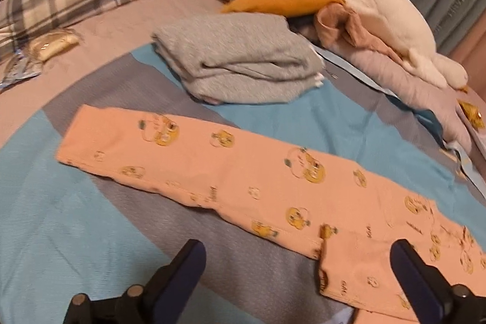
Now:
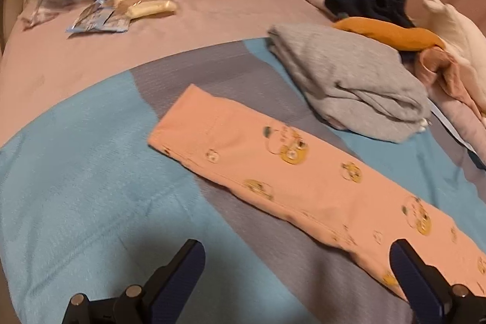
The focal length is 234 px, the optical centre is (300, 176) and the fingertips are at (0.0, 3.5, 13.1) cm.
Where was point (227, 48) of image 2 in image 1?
[118, 62]
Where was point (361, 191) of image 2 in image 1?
[233, 154]
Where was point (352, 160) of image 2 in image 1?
[224, 128]
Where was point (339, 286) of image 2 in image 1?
[210, 242]
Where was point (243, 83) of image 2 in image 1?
[127, 89]
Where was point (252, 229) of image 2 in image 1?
[131, 205]
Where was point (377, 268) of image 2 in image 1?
[246, 220]
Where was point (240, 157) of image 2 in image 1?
[120, 151]
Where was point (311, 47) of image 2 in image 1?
[180, 40]
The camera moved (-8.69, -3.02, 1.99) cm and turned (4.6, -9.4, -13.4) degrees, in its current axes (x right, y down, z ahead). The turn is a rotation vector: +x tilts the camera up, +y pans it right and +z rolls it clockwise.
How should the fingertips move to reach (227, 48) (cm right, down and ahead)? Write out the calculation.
Same point in image 1: (118, 62)
Lens distortion: too large to triangulate
Depth ~ 26.3 cm
Right of the camera ~ -9.6 cm
Down from the camera ~ -16.7 cm
Offset = (right, down, depth) - fingertips = (-9.6, -16.7, 26.3) - (0.0, 3.5, 13.1) = (-9.6, -20.2, 13.2) cm
Would the fingertips close on that exact spot? no
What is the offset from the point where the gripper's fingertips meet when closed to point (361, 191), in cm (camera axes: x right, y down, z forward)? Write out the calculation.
Same point in image 1: (233, 154)
Lens distortion: small
Corrected for the turn = (233, 154) rotated by (-4.6, 9.4, 13.4) degrees = (277, 163)
Parallax in x = 277 - 361 = -84 px
Pixels from centre = 277 - 300 = -23 px
Depth = (focal length * move right - pixels from centre * move ahead) / parallax = (234 * (-8.69) - (-23) * 1.99) / (-84) = (-2033.46 - (-45.77)) / (-84) = -1987.69 / (-84) = 23.7 cm
Right of the camera = (x - centre x) * depth / focal length = (361 - 300) * 23.7 / 234 = 6.2 cm
Down from the camera = (y - centre y) * depth / focal length = (191 - 176) * 23.7 / 234 = 1.5 cm
Offset = (right, down, depth) - fingertips = (6.2, 1.5, 23.7) - (0.0, 3.5, 13.1) = (6.2, -2.0, 10.6) cm
Would the fingertips close on that exact spot? no
